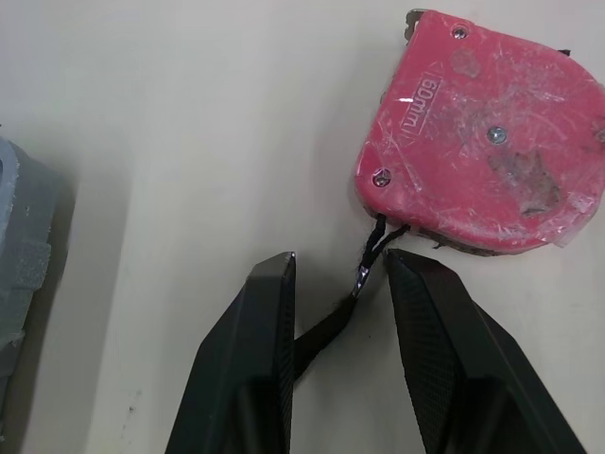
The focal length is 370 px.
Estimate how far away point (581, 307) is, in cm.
10.1
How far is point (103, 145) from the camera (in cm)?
12.2
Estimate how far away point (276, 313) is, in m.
0.069
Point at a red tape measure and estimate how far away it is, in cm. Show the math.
Position in the image: (481, 161)
Endpoints: (456, 244), (527, 41)
Apparent size = √((527 − 456)² + (244 − 41)²) = 215 px
Physical size ≈ 5.9 cm
Distance from the camera = focal length × physical size / apparent size = 370 × 5.9 / 215 = 10.2 cm
